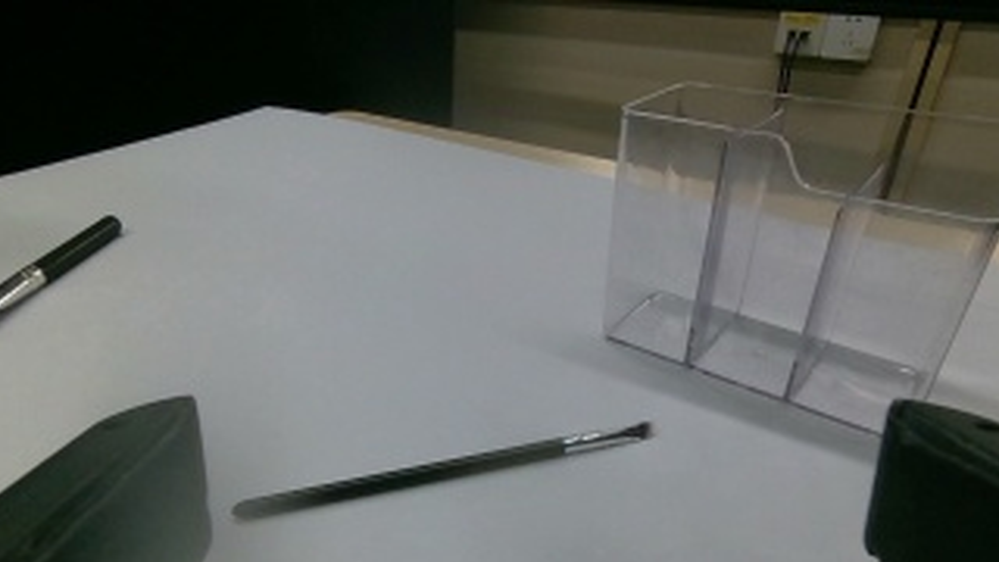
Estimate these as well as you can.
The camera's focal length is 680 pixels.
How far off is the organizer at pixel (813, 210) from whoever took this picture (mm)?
224
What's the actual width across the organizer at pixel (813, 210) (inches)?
4.9
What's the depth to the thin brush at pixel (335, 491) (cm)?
22.9
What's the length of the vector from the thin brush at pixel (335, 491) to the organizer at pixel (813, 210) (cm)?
18.5
